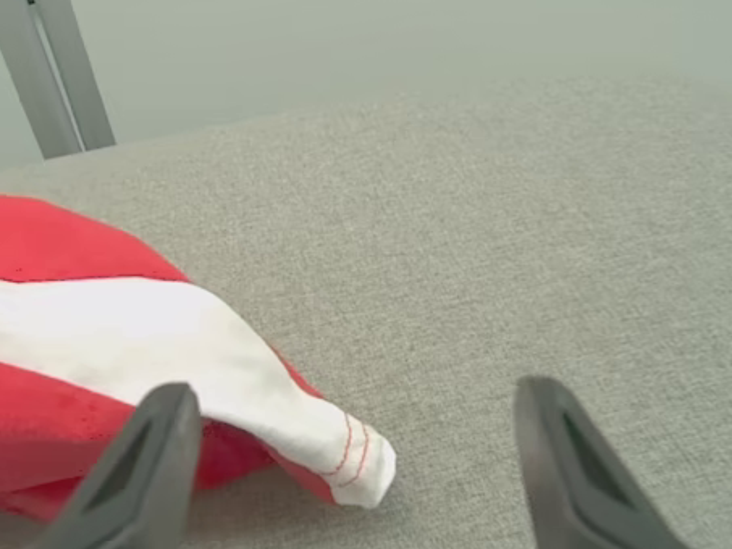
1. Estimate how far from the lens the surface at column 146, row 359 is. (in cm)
Approximately 18.9 cm.
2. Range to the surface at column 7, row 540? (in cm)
21.5 cm from the camera.
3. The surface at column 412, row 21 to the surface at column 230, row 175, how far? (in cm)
I get 46.7 cm.
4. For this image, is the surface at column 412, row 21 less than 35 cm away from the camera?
No.
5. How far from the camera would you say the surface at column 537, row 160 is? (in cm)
About 38.7 cm.
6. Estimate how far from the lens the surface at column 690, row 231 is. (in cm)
Somewhere near 32.2 cm.
